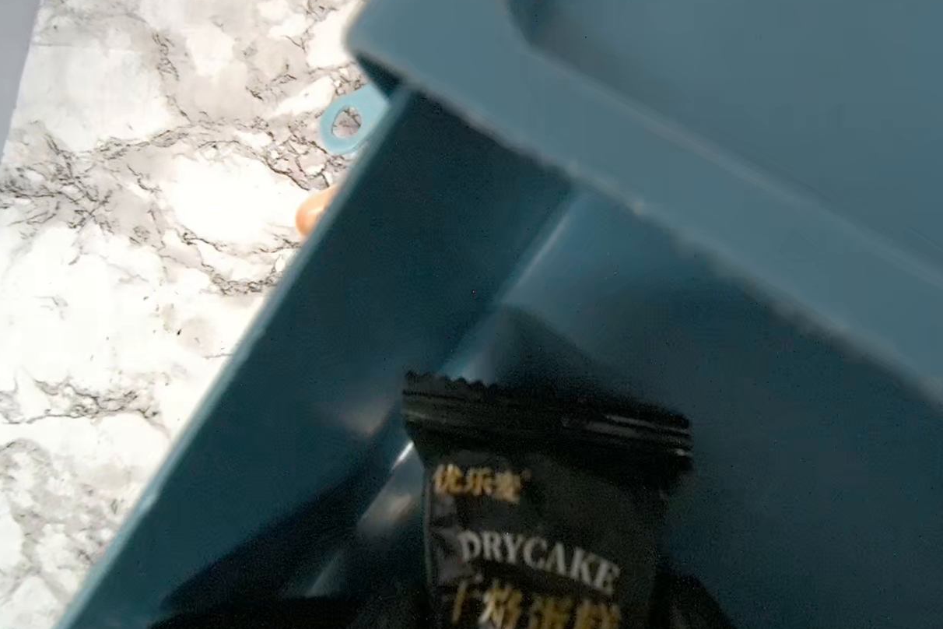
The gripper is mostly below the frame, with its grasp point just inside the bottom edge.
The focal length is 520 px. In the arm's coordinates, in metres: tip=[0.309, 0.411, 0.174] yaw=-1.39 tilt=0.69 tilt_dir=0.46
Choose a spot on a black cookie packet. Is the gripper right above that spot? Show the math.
Black cookie packet: pixel (544, 542)
Going straight down, the gripper lands at: (527, 616)
Offset right in the picture ≈ 0.006 m
Offset up in the picture ≈ 0.014 m
Picture right, in the arm's axes = (cos(yaw), sin(yaw)) = (cos(-1.39), sin(-1.39)) = (0.180, -0.984)
Picture up, in the arm's axes = (-sin(yaw), cos(yaw)) = (0.984, 0.180)
Move = offset right × picture right + offset up × picture up = 0.006 × (0.180, -0.984) + 0.014 × (0.984, 0.180) = (0.015, -0.003) m
Goal = tip + move = (0.309, 0.411) + (0.015, -0.003) = (0.324, 0.408) m
Distance to move = √(0.015² + (-0.003)²) = 0.015 m
Lined up (within 0.02 m)? 0.015 < 0.02, so yes
